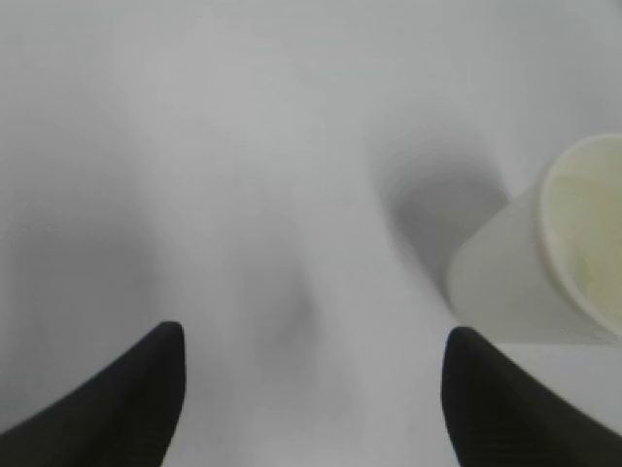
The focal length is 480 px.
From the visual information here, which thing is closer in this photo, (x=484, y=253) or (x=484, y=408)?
(x=484, y=408)

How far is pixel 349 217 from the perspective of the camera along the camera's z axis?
0.787 feet

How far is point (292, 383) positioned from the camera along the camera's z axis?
8.06 inches

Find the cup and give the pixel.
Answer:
(544, 264)

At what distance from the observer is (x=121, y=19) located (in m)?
0.253

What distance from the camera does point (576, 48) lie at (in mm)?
322

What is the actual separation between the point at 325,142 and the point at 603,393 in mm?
186

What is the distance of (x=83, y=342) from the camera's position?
0.632ft

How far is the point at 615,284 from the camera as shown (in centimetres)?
19.2

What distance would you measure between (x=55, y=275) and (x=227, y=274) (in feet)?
0.230

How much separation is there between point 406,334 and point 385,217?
59mm

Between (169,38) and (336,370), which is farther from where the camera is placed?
(169,38)

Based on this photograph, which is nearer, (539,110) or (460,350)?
(460,350)

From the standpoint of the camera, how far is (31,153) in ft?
0.711

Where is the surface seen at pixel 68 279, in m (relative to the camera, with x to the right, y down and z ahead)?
(-0.101, 0.026, 0.200)

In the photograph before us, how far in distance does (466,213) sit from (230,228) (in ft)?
0.411

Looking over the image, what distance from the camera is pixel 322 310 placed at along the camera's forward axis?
219 millimetres

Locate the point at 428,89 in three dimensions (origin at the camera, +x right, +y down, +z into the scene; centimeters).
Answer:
(6.8, -7.4, 28.1)
